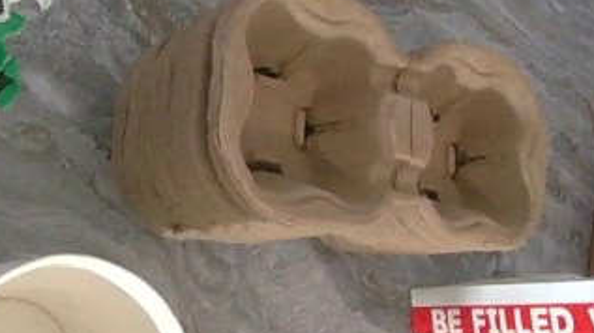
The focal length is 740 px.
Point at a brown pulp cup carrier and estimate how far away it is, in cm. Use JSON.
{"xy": [278, 118], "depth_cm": 35.3}
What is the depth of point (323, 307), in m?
0.472
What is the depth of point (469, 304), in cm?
46.2
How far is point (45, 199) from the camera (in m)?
0.395
